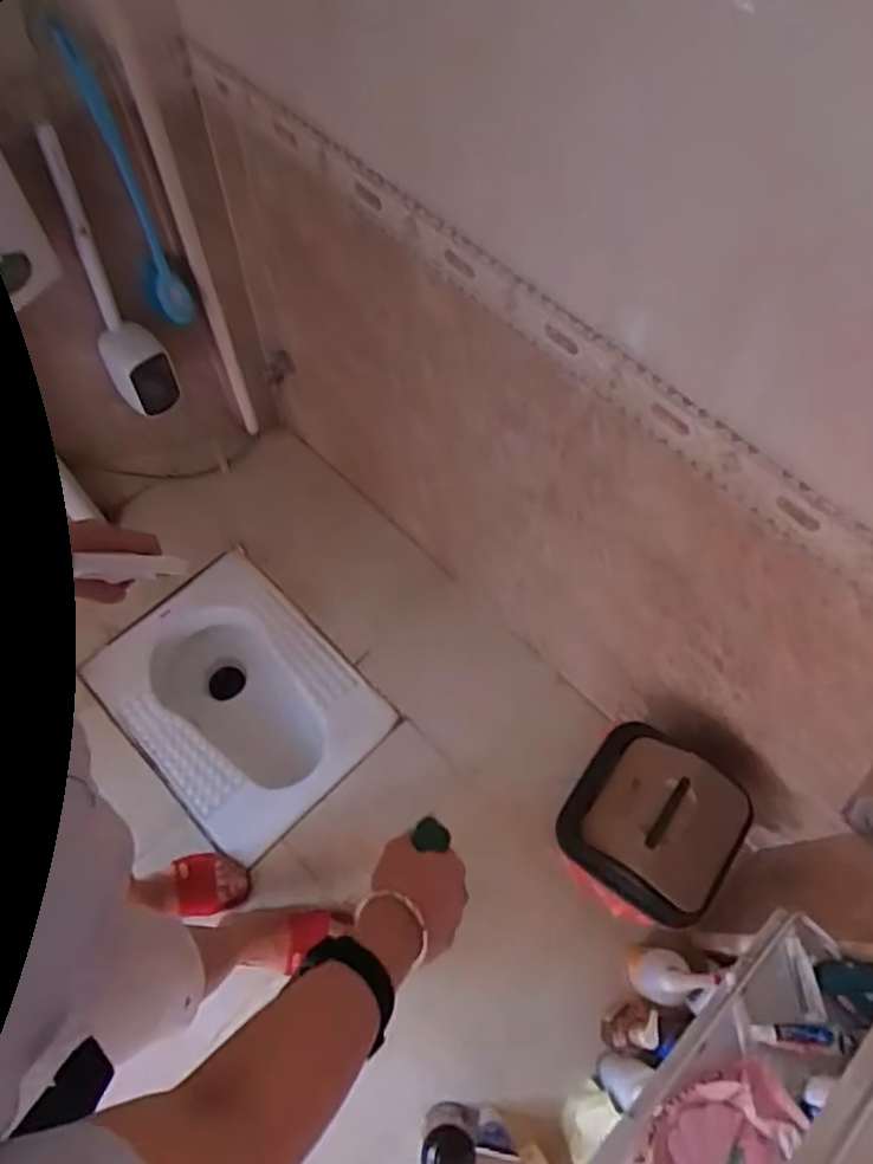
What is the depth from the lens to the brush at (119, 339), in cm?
104.8
